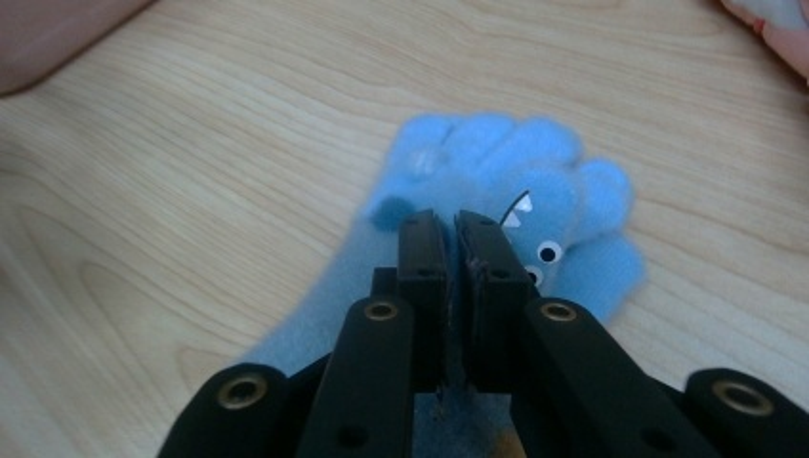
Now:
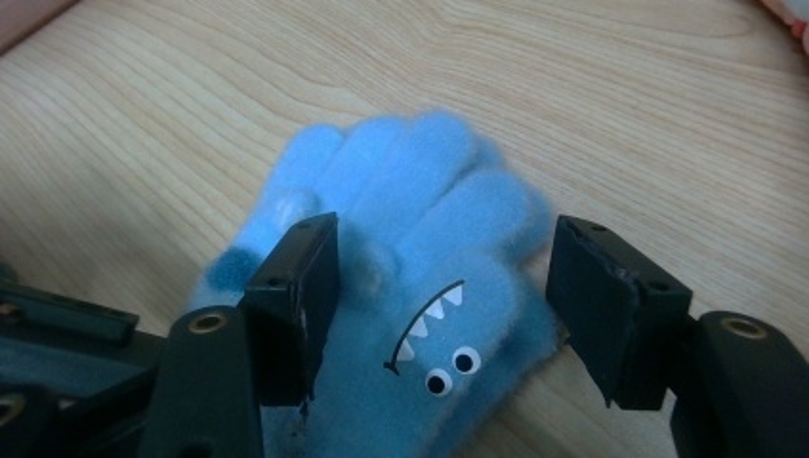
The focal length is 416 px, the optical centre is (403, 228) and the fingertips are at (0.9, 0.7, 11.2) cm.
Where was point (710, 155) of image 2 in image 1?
[709, 120]
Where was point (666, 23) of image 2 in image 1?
[656, 27]
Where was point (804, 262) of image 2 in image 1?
[791, 190]
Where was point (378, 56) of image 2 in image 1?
[423, 60]
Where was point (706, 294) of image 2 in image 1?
[726, 218]
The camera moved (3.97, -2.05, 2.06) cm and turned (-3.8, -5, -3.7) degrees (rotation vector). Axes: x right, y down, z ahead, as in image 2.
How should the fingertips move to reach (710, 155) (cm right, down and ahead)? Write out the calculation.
Match in image 1: (709, 120)
Lens distortion: small
With the camera's turn undone = (709, 120) rotated by (3.8, 5, 3.7) degrees = (784, 104)
Parallax in x = 784 - 710 = 74 px
Pixels from centre = 784 - 403 = 381 px
Depth = (focal length * move right - pixels from centre * move ahead) / parallax = (416 * 3.97 - 381 * 2.06) / 74 = (1651.52 - 784.86) / 74 = 866.66 / 74 = 11.7 cm
Right of the camera = (x - centre x) * depth / focal length = (710 - 403) * 11.7 / 416 = 8.6 cm
Down from the camera = (y - centre y) * depth / focal length = (155 - 228) * 11.7 / 416 = -2.1 cm
From the fingertips = (right, down, depth) - fingertips = (8.6, -2.1, 11.7) - (0.9, 0.7, 11.2) = (7.7, -2.8, 0.5) cm
If I closed now, would that point be between the fingertips? no
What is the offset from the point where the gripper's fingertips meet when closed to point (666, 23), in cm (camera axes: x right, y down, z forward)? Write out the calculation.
Match in image 1: (656, 27)
Lens distortion: small
With the camera's turn undone = (656, 27) rotated by (3.8, 5, 3.7) degrees = (734, -2)
Parallax in x = 734 - 666 = 68 px
Pixels from centre = 734 - 403 = 331 px
Depth = (focal length * move right - pixels from centre * move ahead) / parallax = (416 * 3.97 - 331 * 2.06) / 68 = (1651.52 - 681.86) / 68 = 969.66 / 68 = 14.3 cm
Right of the camera ~ 9.2 cm
Down from the camera ~ -7.2 cm
From the fingertips = (right, down, depth) - fingertips = (9.2, -7.2, 14.3) - (0.9, 0.7, 11.2) = (8.3, -7.9, 3.1) cm
If I closed now, would that point be between the fingertips? no
